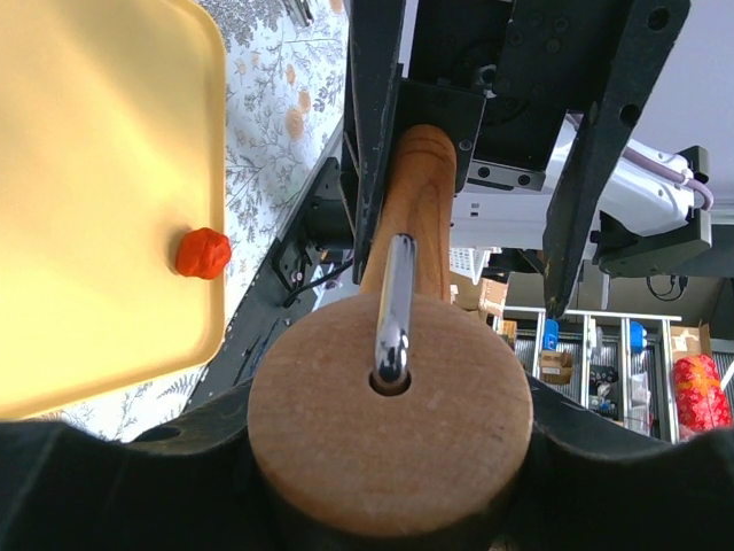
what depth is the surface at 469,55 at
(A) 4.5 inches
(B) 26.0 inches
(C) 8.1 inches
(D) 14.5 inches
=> (C)
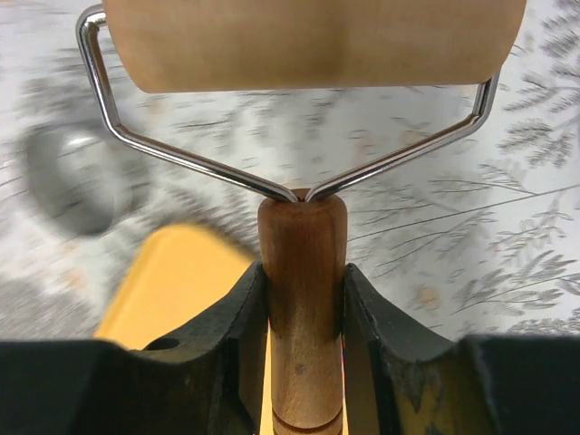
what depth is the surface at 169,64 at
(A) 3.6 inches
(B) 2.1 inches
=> (A)
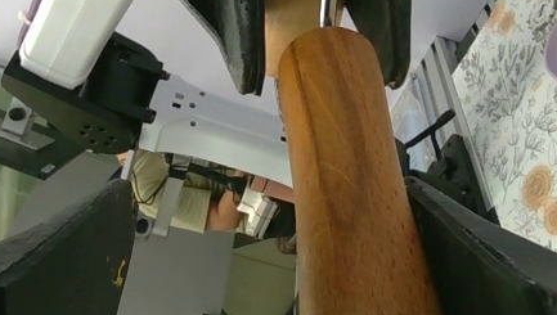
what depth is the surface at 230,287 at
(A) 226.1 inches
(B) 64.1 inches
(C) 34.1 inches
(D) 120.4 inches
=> (D)
